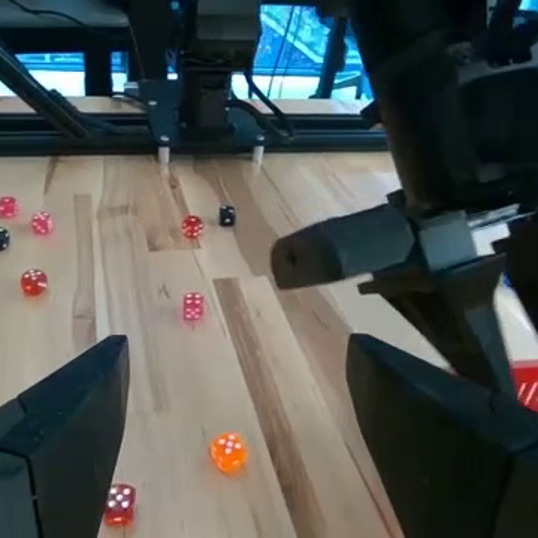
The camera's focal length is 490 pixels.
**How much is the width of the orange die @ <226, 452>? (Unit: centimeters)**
1.9 cm

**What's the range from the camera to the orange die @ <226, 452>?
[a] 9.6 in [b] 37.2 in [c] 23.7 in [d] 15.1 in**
a

